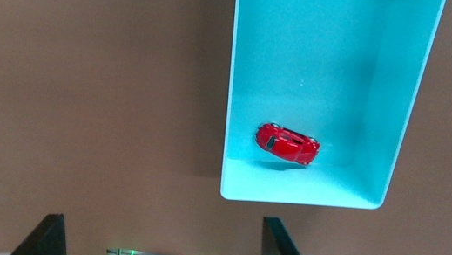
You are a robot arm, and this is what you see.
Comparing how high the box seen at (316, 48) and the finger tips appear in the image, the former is higher.
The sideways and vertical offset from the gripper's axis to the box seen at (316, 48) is 19.9 cm right and 9.9 cm up.
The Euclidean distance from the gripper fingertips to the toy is 37.5 cm.
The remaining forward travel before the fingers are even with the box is 33.4 cm.
